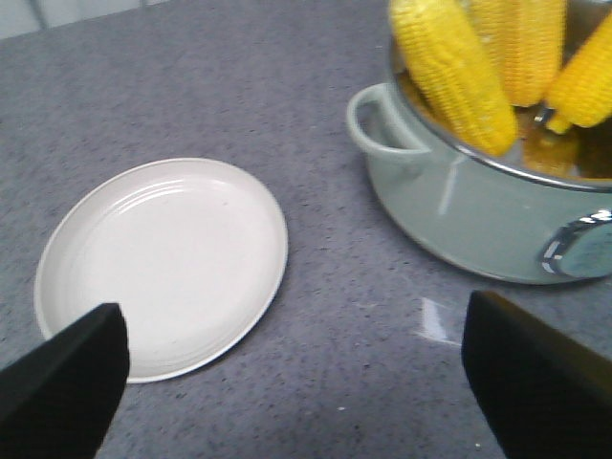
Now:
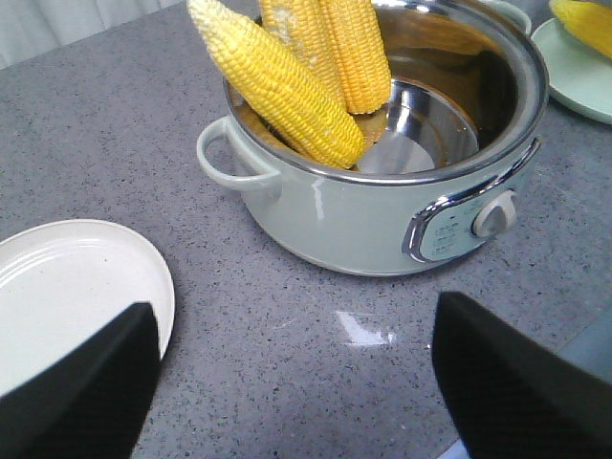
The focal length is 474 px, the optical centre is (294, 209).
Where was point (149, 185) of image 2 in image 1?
[275, 139]
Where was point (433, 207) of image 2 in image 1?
[589, 219]
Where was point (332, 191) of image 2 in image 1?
[481, 181]
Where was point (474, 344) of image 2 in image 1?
on the gripper
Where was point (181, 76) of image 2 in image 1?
[323, 37]
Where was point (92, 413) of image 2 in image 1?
on the gripper
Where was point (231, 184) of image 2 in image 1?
[375, 152]
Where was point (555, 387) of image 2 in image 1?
on the gripper
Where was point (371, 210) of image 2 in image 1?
[519, 211]
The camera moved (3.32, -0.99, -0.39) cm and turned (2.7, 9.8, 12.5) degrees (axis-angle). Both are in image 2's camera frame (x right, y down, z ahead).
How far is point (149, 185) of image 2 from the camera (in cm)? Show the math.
Match in image 1: (275, 139)
Lens distortion: small
Corrected for the turn = (275, 139) rotated by (-2.7, -9.8, -12.5) degrees = (181, 175)
Disparity in x = 181 - 149 = 32 px
Pixels from centre = 181 - 294 = -113 px
Depth = (focal length * move right - pixels from centre * move ahead) / disparity = (474 * 3.32 - (-113) * (-0.39)) / 32 = (1573.68 - 44.07) / 32 = 1529.61 / 32 = 47.8 cm
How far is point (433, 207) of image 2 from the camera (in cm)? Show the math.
Match in image 1: (589, 219)
Lens distortion: small
Corrected for the turn = (589, 219) rotated by (-2.7, -9.8, -12.5) degrees = (485, 189)
Disparity in x = 485 - 433 = 52 px
Pixels from centre = 485 - 294 = 191 px
Depth = (focal length * move right - pixels from centre * move ahead) / disparity = (474 * 3.32 - 191 * (-0.39)) / 52 = (1573.68 - (-74.49)) / 52 = 1648.17 / 52 = 31.7 cm
